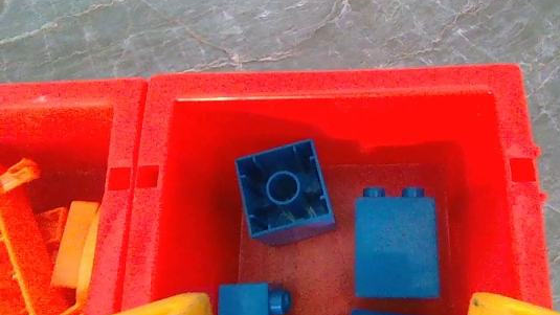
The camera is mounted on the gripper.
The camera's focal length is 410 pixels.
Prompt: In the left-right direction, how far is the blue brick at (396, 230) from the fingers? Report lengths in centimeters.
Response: 2.2 cm right

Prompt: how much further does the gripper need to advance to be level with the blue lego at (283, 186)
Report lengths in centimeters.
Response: 7.5 cm

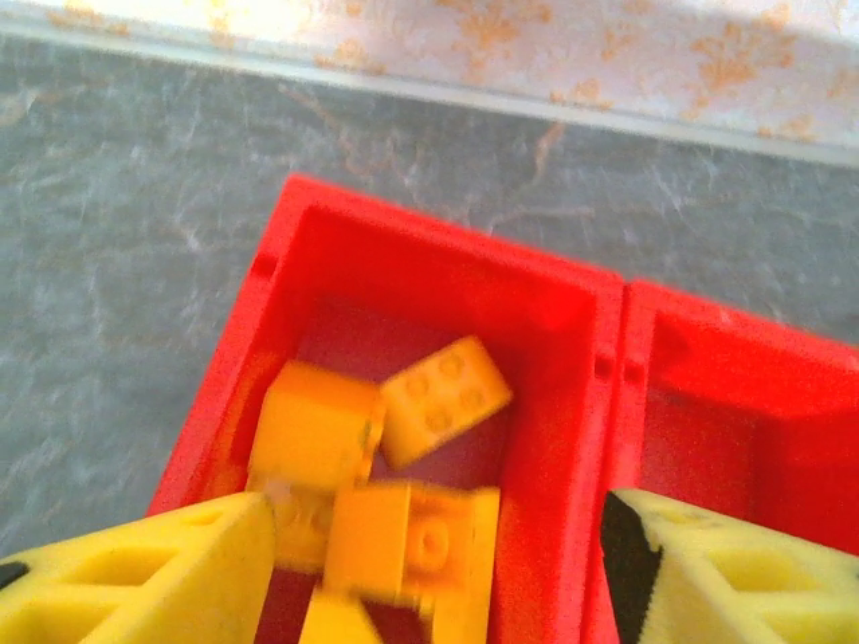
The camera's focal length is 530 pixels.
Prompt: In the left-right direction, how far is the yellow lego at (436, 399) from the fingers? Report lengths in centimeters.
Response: 0.3 cm right

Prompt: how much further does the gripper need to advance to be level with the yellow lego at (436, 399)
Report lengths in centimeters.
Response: 10.9 cm

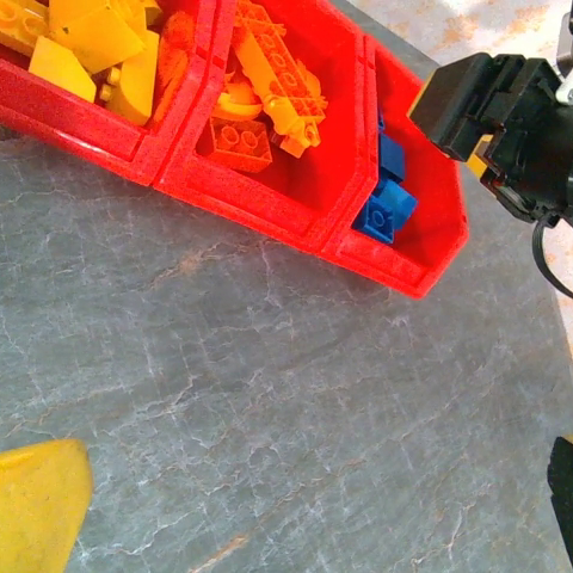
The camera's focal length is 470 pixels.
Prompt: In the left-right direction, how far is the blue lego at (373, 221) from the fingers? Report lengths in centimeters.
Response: 4.3 cm right

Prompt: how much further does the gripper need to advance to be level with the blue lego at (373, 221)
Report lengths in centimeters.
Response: 28.0 cm

